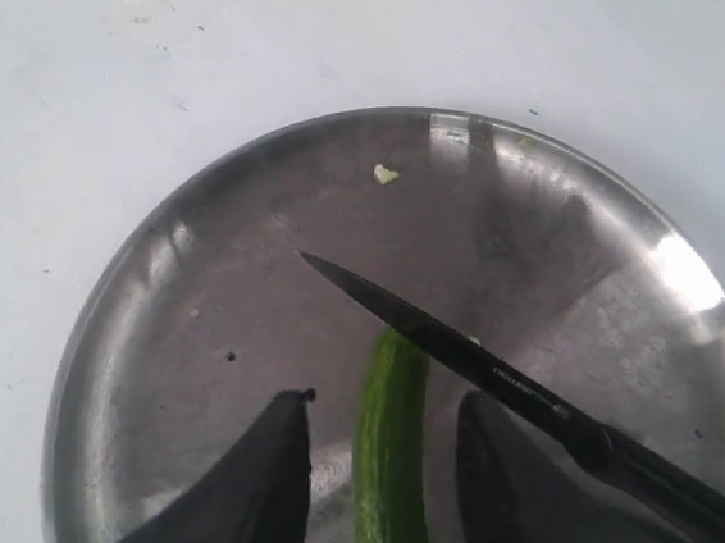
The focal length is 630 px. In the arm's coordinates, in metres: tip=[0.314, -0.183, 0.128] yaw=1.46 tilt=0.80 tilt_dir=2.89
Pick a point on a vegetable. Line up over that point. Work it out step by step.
Vegetable: at (391, 491)
Where the gripper would land: (331, 492)
Offset right in the image ≈ 0.018 m
Offset up in the image ≈ 0.000 m
Image right, in the arm's axes = (cos(yaw), sin(yaw)) = (cos(1.46), sin(1.46)) = (0.111, 0.994)
Image up, in the arm's axes = (-sin(yaw), cos(yaw)) = (-0.994, 0.111)
Move = offset right * image right + offset up * image up = 0.018 * (0.111, 0.994) + 0.000 * (-0.994, 0.111) = (0.002, 0.018) m
Goal = tip + move = (0.314, -0.183) + (0.002, 0.018) = (0.316, -0.165) m
Length of the move = sqrt(0.002^2 + 0.018^2) = 0.018 m
Lined up already (within 0.02 m)? 0.018 < 0.02, so yes
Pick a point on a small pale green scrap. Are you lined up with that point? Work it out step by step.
Small pale green scrap: at (384, 176)
Where the gripper would land: (331, 492)
Offset right in the image ≈ 0.019 m
Offset up in the image ≈ 0.131 m
Image right, in the arm's axes = (cos(yaw), sin(yaw)) = (cos(1.46), sin(1.46)) = (0.111, 0.994)
Image up, in the arm's axes = (-sin(yaw), cos(yaw)) = (-0.994, 0.111)
Move = offset right * image right + offset up * image up = 0.019 * (0.111, 0.994) + 0.131 * (-0.994, 0.111) = (-0.128, 0.033) m
Goal = tip + move = (0.314, -0.183) + (-0.128, 0.033) = (0.186, -0.150) m
Length of the move = sqrt((-0.128)^2 + 0.033^2) = 0.132 m
Lined up (within 0.02 m)? 0.132 >= 0.02, so no
